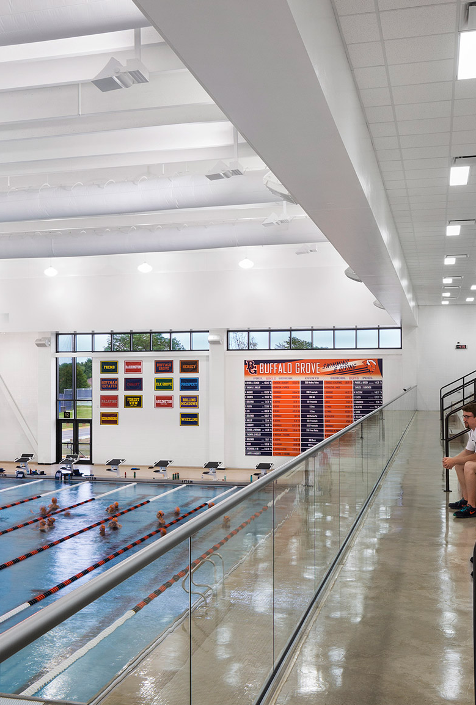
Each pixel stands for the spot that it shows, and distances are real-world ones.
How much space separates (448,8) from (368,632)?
166 inches

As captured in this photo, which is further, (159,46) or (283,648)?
(159,46)

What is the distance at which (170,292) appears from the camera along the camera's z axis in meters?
24.3

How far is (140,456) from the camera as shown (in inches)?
968

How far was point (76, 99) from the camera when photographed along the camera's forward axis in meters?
10.4

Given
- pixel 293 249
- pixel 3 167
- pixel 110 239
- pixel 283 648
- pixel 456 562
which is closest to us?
pixel 283 648

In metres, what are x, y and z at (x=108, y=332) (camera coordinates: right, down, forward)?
(-4.36, -0.64, 24.99)

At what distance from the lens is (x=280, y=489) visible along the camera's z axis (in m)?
4.23

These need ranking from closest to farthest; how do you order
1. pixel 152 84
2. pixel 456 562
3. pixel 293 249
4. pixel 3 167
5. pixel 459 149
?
1. pixel 456 562
2. pixel 459 149
3. pixel 152 84
4. pixel 3 167
5. pixel 293 249

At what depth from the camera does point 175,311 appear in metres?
24.2

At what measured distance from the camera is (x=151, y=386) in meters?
24.6

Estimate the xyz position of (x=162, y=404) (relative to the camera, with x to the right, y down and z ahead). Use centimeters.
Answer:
(-249, 172, 2447)

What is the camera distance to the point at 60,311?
2485 cm

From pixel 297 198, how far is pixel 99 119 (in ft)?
14.1

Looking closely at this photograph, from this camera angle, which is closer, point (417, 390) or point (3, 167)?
point (3, 167)

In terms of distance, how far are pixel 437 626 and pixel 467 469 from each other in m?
3.55

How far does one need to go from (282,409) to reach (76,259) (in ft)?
27.7

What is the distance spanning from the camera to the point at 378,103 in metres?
7.13

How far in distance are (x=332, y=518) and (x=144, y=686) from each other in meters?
4.00

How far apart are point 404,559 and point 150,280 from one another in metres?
19.0

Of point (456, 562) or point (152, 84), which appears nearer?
point (456, 562)

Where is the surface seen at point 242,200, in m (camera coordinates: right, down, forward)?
(0.07, -2.69, 13.64)

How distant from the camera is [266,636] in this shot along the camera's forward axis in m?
3.61
